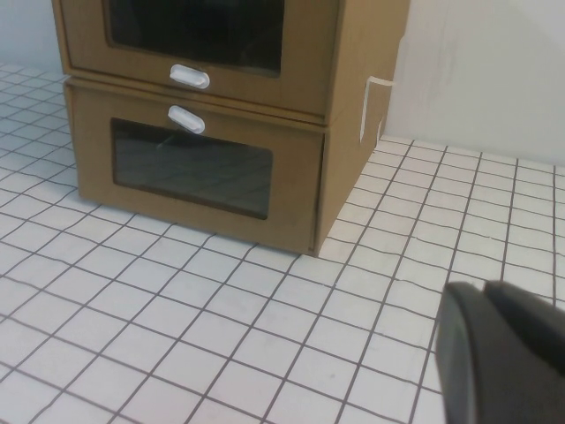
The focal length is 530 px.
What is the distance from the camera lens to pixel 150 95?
20.65 inches

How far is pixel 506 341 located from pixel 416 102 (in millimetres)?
735

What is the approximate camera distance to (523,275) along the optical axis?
537mm

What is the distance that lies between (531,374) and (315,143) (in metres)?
0.416

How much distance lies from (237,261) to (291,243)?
58mm

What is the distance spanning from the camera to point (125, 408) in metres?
0.389

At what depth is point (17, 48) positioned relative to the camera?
1.039 metres

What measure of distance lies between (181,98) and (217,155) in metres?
0.065

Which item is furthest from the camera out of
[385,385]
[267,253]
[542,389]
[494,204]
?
[494,204]

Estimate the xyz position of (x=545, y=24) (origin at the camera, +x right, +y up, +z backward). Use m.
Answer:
(0.334, 0.240, -0.665)

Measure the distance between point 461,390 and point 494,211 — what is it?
584mm

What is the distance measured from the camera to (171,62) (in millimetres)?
504

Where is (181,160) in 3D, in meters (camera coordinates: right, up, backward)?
(-0.098, 0.060, -0.553)

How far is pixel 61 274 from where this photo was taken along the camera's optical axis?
0.514 meters

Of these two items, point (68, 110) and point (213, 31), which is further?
point (68, 110)

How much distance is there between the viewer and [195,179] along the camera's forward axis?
55.6 cm

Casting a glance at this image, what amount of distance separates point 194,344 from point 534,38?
0.566 m

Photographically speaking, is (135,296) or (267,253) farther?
(267,253)

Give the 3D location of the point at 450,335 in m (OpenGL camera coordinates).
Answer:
(0.035, -0.024, -0.109)

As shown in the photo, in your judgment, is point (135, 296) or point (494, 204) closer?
point (135, 296)

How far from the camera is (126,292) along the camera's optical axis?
1.619 feet

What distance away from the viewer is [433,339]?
0.457 meters

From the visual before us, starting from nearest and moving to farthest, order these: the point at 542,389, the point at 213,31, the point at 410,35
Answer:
the point at 542,389 < the point at 213,31 < the point at 410,35
